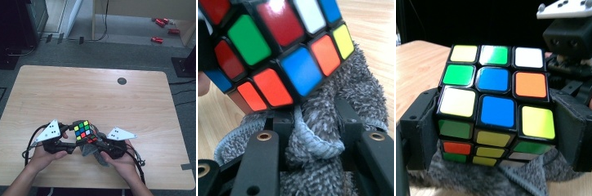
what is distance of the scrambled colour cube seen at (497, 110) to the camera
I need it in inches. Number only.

3.4

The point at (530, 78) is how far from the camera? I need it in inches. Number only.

3.9

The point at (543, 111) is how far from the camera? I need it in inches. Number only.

3.6

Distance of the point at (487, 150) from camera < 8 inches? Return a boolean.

True

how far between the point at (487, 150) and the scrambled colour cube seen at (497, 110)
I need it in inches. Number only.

1.3

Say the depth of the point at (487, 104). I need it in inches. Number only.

3.5

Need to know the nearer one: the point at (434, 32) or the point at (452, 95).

point at (452, 95)

